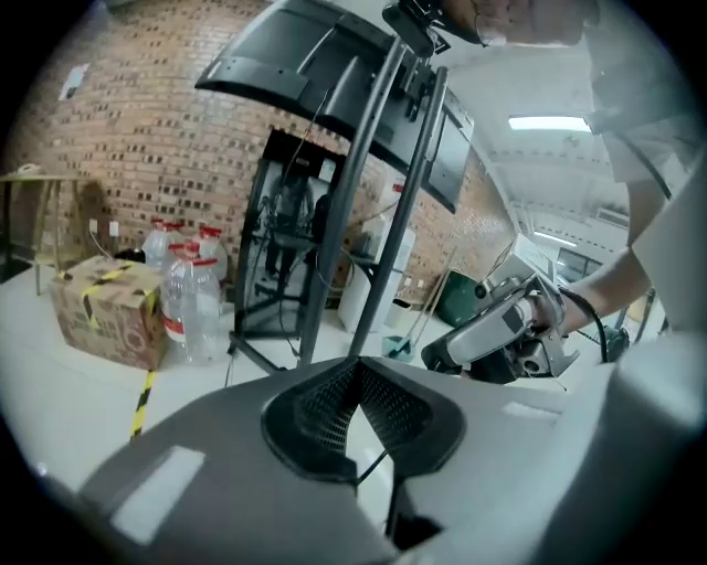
Prompt: Would you say the spot at column 473, row 213 sits under 1 m away from the camera? True or false?
Response: false

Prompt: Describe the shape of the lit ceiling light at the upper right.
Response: A long, narrow rectangle.

Prompt: Give me the range from the camera to the dark stand column located at column 357, row 157. In metres, please.
Response: 0.351

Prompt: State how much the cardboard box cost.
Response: Can't tell from the photo.

Prompt: I want to know how far the spot at column 460, row 140 is from the camera. In metres, please.
Response: 0.607

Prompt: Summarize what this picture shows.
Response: A fisheye view from a gripper shows a room with a brick wall, a screen on a dark stand, a taped cardboard box, large clear plastic bottles and a person holding a handheld device.

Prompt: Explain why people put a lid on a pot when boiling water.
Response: A lid traps heat and steam, so the water boils faster.

